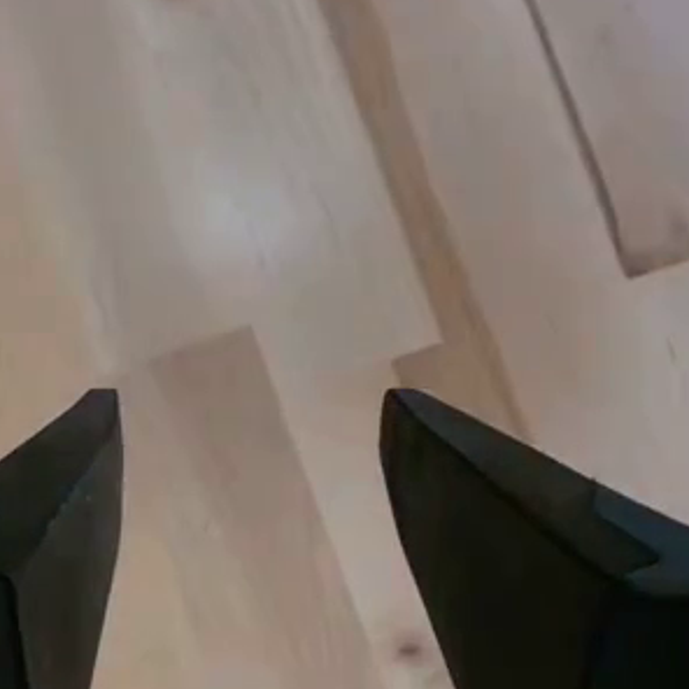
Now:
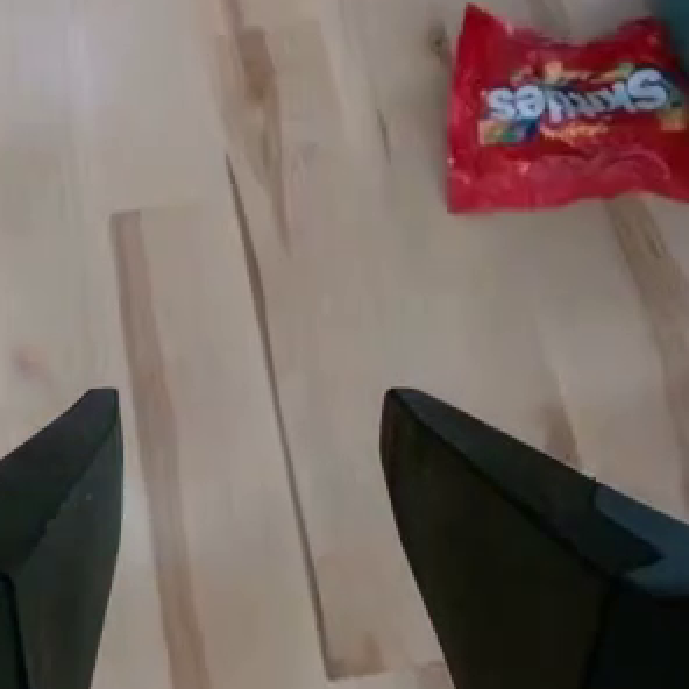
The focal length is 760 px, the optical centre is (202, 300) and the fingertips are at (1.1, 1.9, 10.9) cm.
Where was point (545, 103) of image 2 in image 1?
out of view
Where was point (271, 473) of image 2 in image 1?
[517, 47]
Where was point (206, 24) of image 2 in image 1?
out of view
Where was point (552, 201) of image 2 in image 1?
out of view
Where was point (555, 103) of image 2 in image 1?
out of view
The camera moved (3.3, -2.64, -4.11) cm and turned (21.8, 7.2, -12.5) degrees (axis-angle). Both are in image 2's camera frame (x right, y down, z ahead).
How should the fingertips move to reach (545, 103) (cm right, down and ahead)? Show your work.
Match in image 1: out of view, so can't triangulate
Estimated depth ≈ 25.2 cm
Right of the camera = (x - centre x) · depth / focal length = (545 - 202) · 25.2 / 760 = 11.4 cm
Down from the camera = (y - centre y) · depth / focal length = (103 - 300) · 25.2 / 760 = -6.5 cm
Offset = (right, down, depth) - fingertips = (11.4, -6.5, 25.2) - (1.1, 1.9, 10.9) = (10.3, -8.4, 14.3) cm
If I closed now, would that point be between the fingertips? no
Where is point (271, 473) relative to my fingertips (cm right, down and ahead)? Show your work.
Match in image 1: (517, 47)
Lens distortion: small
Corrected for the turn = (517, 47) rotated by (-21.8, -7.2, 12.5) degrees = (414, 405)
Disparity in x = 414 - 271 = 143 px
Pixels from centre = 414 - 202 = 212 px
Depth = (focal length · move right - pixels from centre · move ahead) / disparity = (760 · 3.3 - 212 · (-4.11)) / 143 = (2508 - (-871.32)) / 143 = 3379.32 / 143 = 23.6 cm
Right of the camera = (x - centre x) · depth / focal length = (271 - 202) · 23.6 / 760 = 2.1 cm
Down from the camera = (y - centre y) · depth / focal length = (473 - 300) · 23.6 / 760 = 5.4 cm
Offset = (right, down, depth) - fingertips = (2.1, 5.4, 23.6) - (1.1, 1.9, 10.9) = (1.0, 3.5, 12.7) cm
If I closed now, would that point be between the fingertips? no
